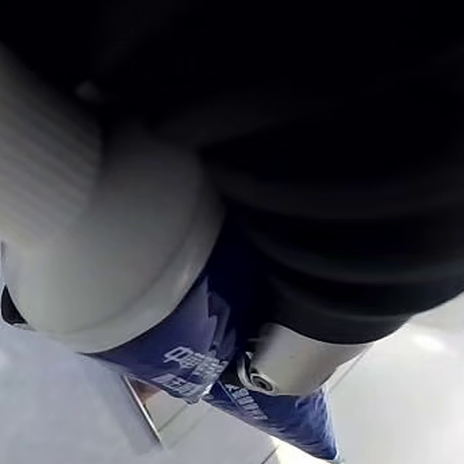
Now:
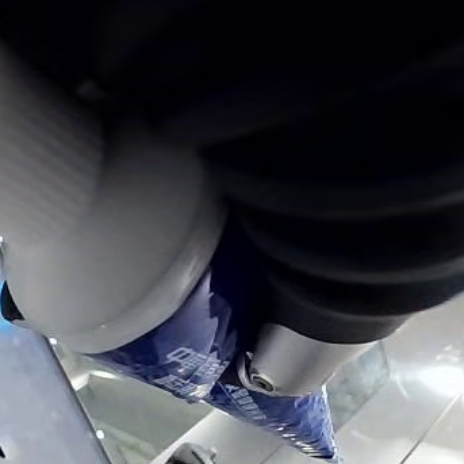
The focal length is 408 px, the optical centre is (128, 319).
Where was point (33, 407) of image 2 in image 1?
hidden
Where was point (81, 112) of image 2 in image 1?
on the gripper
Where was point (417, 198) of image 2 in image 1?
on the gripper
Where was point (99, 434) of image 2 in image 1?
hidden
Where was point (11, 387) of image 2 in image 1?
out of view
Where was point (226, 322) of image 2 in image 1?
on the gripper
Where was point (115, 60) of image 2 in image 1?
on the gripper
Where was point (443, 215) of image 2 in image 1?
on the gripper
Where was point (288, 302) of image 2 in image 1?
on the gripper
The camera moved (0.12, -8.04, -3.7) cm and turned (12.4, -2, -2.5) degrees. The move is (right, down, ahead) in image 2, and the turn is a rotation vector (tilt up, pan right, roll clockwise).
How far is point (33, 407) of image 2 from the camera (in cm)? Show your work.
Same point in image 1: hidden, so can't triangulate
Estimated depth ≈ 62.0 cm
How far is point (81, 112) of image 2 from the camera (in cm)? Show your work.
Same point in image 1: it moves with the camera, so can't triangulate
Estimated depth ≈ 6.2 cm
